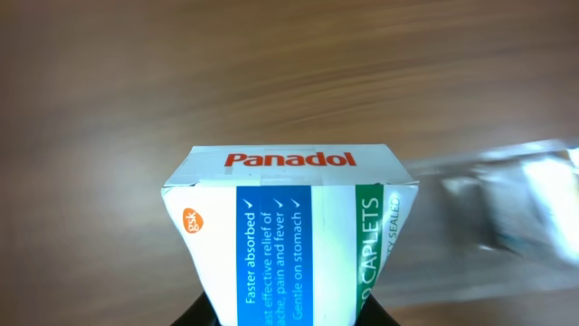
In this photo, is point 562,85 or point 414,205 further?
point 562,85

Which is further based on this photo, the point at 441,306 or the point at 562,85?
the point at 562,85

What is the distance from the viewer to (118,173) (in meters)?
0.373

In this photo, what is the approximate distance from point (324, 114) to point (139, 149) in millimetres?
244

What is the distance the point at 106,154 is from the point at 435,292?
45.1cm

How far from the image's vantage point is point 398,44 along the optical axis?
15.84 inches

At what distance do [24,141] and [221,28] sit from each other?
295 mm

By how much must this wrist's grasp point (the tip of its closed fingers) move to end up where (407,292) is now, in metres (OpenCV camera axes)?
(0.144, 0.124, 0.265)

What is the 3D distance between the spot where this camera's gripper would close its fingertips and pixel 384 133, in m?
0.324

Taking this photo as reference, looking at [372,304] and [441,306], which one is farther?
[441,306]

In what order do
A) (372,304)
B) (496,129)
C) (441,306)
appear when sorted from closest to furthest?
(372,304) < (441,306) < (496,129)

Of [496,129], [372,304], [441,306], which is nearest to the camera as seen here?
[372,304]

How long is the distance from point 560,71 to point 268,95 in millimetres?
404

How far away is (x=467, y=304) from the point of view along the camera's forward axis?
0.359m

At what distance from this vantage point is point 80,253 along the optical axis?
35.9 cm

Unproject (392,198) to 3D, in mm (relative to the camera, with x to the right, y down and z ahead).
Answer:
(20, 7, 57)

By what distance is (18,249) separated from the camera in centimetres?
35.8

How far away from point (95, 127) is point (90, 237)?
0.462ft

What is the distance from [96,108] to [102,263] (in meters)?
0.198

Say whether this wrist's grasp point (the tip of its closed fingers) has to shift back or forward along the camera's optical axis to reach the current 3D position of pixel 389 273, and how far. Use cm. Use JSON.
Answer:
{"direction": "forward", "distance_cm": 26.7}

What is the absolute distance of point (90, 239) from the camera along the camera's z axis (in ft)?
1.184

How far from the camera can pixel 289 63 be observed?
39.6cm

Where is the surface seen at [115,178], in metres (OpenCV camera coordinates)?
(-0.224, 0.019, 0.372)

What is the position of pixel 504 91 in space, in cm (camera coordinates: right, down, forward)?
(29.0, -9.8, 39.6)

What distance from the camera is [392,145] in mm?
384

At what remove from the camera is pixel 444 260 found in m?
0.366

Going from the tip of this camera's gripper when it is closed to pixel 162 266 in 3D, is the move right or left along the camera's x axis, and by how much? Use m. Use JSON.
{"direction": "left", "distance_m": 0.157}
